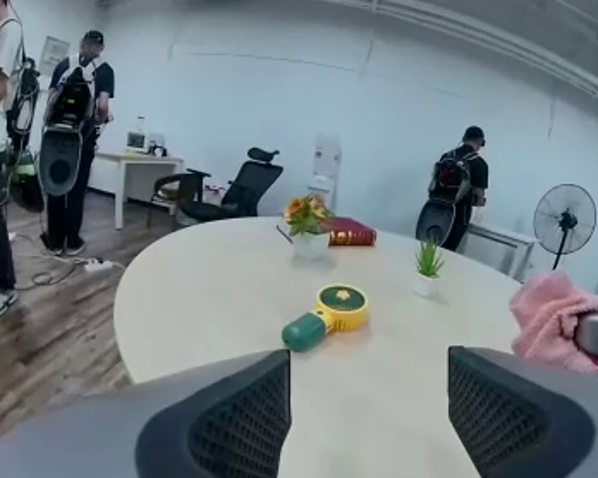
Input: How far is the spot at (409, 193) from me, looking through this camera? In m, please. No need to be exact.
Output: 2.82 m
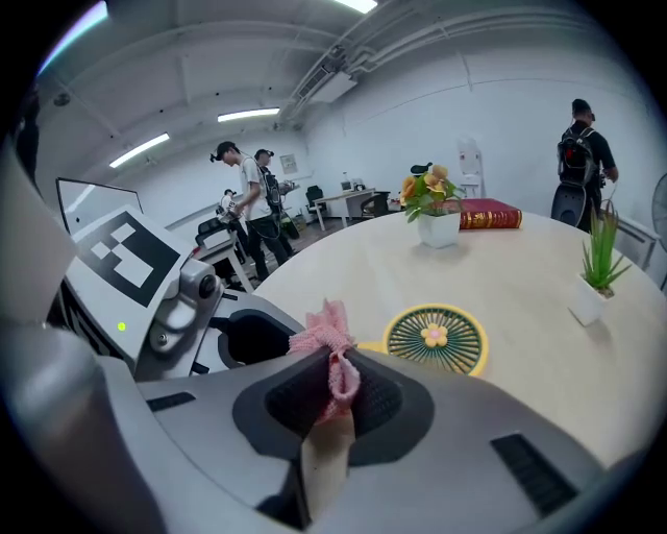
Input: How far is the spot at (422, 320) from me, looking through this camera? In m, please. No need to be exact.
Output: 0.12 m
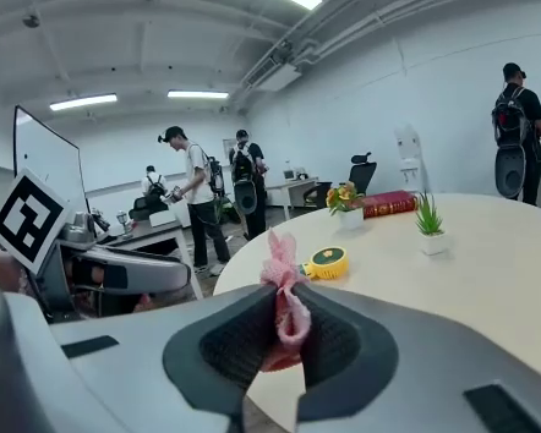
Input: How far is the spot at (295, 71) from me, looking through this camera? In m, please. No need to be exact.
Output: 2.98 m
